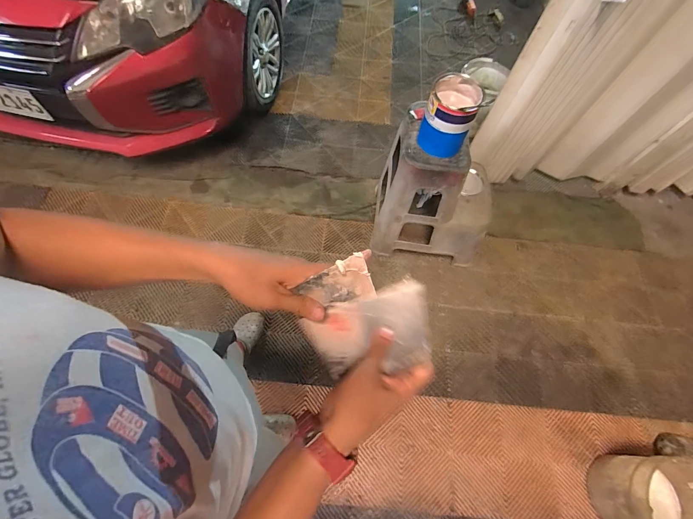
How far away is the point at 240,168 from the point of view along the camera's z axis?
1.771 metres

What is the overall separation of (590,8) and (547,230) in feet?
3.276

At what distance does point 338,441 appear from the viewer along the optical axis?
0.337 m

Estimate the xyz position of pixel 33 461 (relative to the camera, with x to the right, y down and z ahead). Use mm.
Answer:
(-181, 117, 191)

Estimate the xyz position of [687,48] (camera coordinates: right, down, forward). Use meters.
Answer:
(1.280, -0.792, 1.242)

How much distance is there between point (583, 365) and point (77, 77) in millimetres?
2315

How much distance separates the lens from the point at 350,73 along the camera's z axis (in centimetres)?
218.9

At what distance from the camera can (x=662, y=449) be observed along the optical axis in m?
1.292

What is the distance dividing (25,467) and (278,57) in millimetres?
2161

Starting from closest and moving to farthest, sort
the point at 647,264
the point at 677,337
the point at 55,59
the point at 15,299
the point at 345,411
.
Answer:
1. the point at 15,299
2. the point at 345,411
3. the point at 55,59
4. the point at 677,337
5. the point at 647,264

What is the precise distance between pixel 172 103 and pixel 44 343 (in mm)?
1454

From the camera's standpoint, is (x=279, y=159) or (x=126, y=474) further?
(x=279, y=159)

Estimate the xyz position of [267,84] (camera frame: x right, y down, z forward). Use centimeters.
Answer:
(-44.7, -98.9, 186.7)

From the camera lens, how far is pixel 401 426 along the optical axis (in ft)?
4.432

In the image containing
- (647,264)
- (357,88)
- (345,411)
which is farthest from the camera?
(357,88)

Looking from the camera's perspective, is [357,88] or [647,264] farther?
[357,88]

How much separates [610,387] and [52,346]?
1869mm

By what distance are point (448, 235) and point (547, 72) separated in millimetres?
700

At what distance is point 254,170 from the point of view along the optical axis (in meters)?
1.796

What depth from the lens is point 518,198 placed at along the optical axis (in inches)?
71.28

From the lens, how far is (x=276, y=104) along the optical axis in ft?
6.419

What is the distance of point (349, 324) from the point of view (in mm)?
404

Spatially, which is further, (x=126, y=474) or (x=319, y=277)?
(x=319, y=277)
